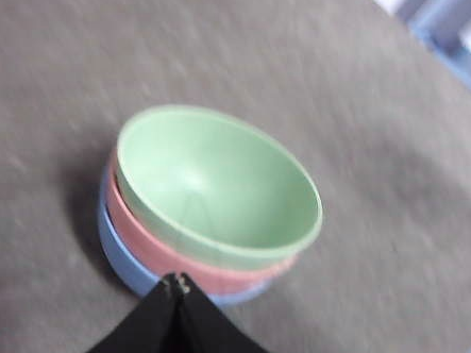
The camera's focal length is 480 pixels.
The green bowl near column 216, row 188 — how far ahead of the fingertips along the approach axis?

284 millimetres from the fingertips.

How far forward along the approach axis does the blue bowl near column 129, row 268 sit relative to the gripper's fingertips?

I'd say 170 millimetres.

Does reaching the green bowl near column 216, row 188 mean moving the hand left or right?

Looks like right.

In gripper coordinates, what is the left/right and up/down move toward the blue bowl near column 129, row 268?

The sideways and vertical offset from the gripper's axis to the blue bowl near column 129, row 268 is 31 millimetres to the left and 89 millimetres down.

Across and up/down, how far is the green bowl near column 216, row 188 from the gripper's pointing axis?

Shift 36 millimetres to the right and 74 millimetres down.

